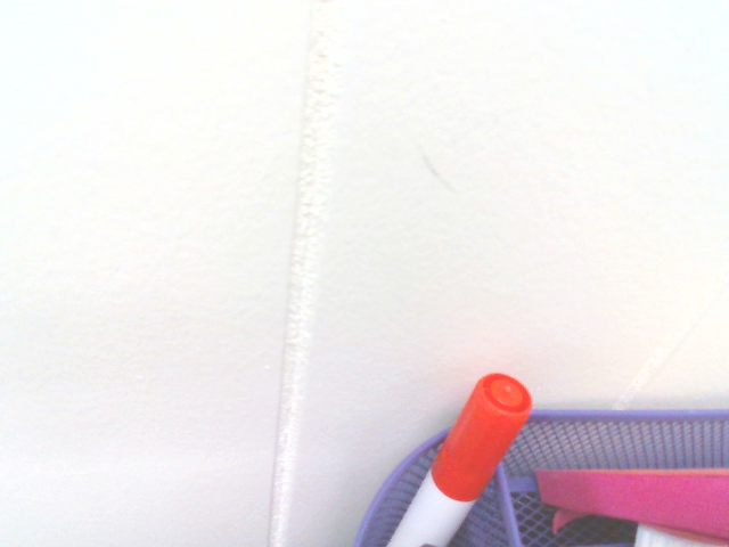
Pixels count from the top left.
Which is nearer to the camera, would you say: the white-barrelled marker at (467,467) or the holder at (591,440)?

Should be the white-barrelled marker.

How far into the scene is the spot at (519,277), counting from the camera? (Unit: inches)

Somewhere near 6.0 inches.

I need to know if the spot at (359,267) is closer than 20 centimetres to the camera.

Yes.

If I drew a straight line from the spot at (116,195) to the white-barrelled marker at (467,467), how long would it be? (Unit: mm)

Estimated: 106 millimetres.

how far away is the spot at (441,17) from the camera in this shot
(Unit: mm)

106 millimetres, roughly.

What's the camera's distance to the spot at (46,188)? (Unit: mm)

About 115 millimetres.

